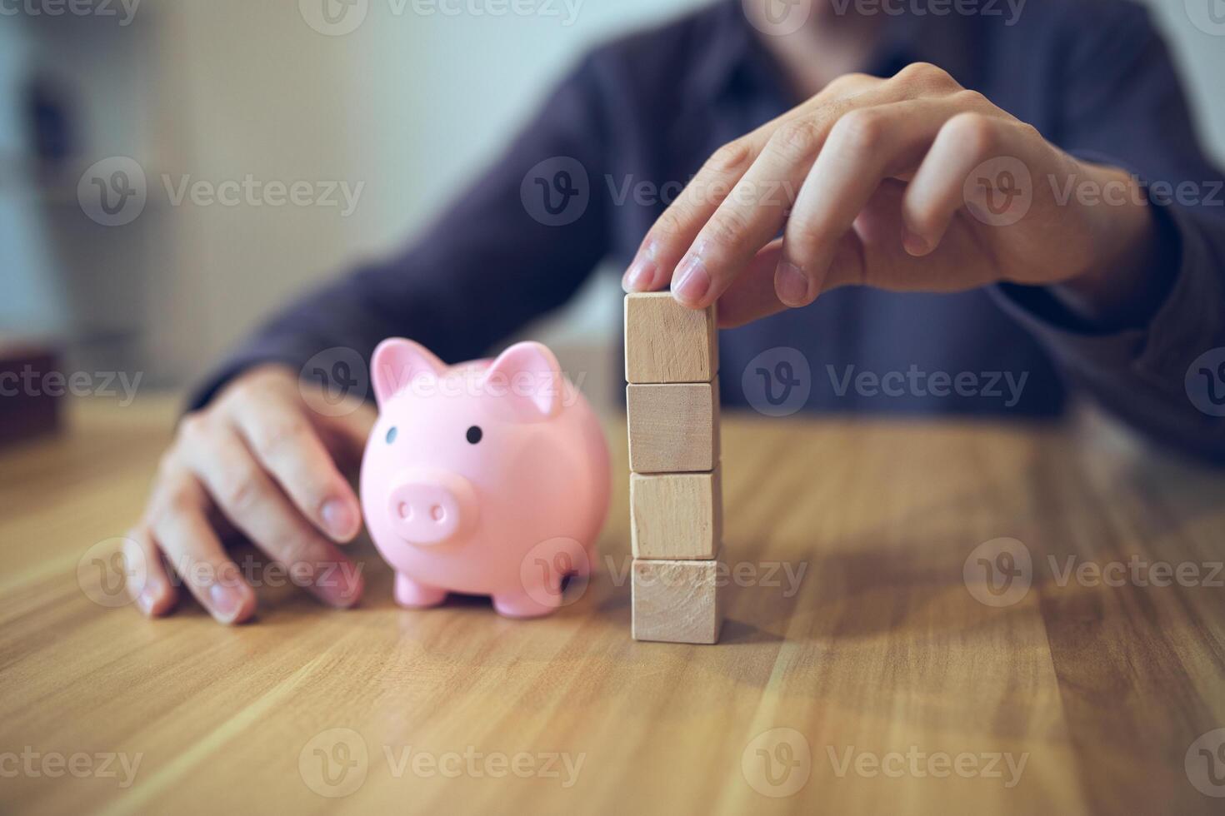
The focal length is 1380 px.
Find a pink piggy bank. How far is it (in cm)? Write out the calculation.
Location: (482, 477)
Endpoints: (411, 340), (538, 614)
Span in pixels = √((538 - 411)² + (614 - 340)²) = 302 px
Actual span ≈ 10.6 cm
Depth = focal length · actual span / span in pixels = 1380 · 10.6 / 302 = 48.4 cm
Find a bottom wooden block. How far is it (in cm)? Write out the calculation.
Location: (677, 601)
Endpoints: (632, 592), (722, 608)
Span in pixels = √((722 - 632)² + (608 - 592)²) = 91 px
Actual span ≈ 3.1 cm
Depth = focal length · actual span / span in pixels = 1380 · 3.1 / 91 = 47.0 cm
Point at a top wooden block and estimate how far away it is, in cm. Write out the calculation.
Location: (669, 340)
Endpoints: (625, 317), (718, 368)
Span in pixels = √((718 - 625)² + (368 - 317)²) = 106 px
Actual span ≈ 3.5 cm
Depth = focal length · actual span / span in pixels = 1380 · 3.5 / 106 = 45.6 cm
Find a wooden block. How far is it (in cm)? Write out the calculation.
Location: (675, 515)
Endpoints: (630, 516), (722, 513)
Span in pixels = √((722 - 630)² + (516 - 513)²) = 92 px
Actual span ≈ 3.1 cm
Depth = focal length · actual span / span in pixels = 1380 · 3.1 / 92 = 46.5 cm
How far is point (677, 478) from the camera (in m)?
0.458
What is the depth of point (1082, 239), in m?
0.526
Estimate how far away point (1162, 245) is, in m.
0.570
